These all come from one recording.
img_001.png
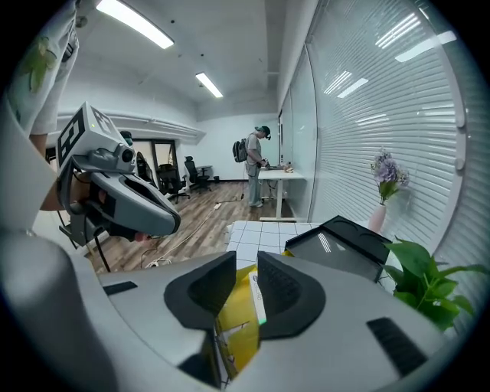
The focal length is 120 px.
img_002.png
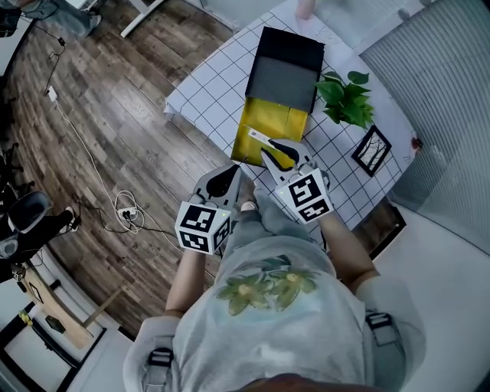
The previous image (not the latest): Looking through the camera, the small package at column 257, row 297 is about 14 cm away.
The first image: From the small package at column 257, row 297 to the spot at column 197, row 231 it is 176 cm.
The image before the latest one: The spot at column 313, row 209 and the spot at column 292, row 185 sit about 102 cm from each other.
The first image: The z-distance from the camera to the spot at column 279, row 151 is 365 cm.
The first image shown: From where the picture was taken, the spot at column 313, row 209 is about 118 cm away.
